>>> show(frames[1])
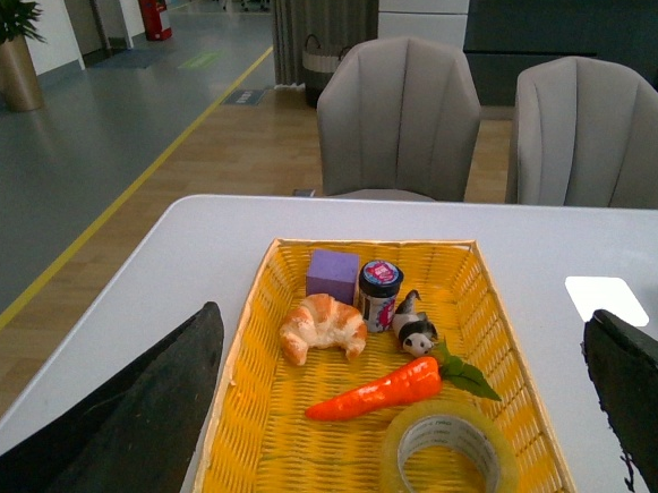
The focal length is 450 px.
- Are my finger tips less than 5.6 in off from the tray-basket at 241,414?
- No
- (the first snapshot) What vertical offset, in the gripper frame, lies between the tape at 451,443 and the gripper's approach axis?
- Down 12.2 in
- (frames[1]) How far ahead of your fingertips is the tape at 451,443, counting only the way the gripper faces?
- 7.1 in
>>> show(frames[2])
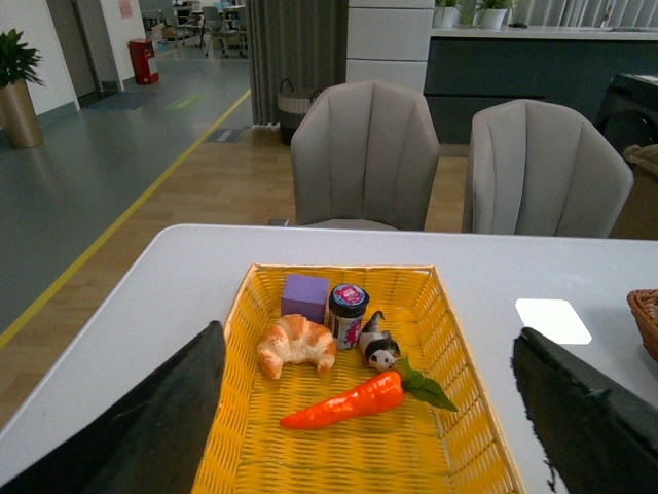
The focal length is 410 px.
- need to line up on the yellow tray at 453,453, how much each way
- Right 4.7 in and down 12.5 in
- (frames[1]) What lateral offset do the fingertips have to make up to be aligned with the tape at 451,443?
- Right 3.0 in
